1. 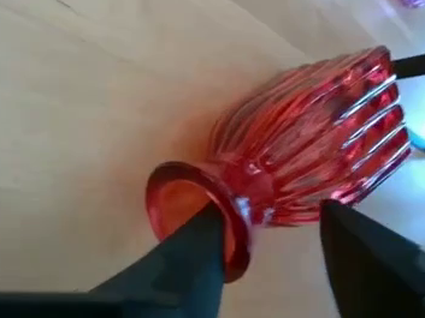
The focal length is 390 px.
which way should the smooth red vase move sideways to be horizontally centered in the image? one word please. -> left
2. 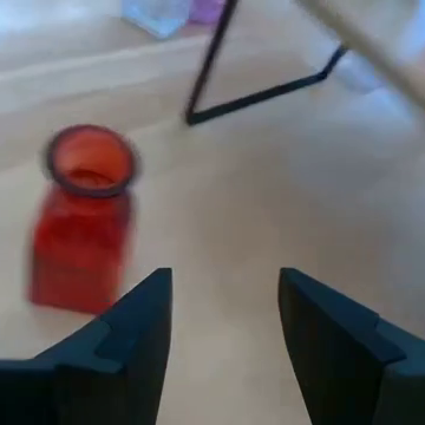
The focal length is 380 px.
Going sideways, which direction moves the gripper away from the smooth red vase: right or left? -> right
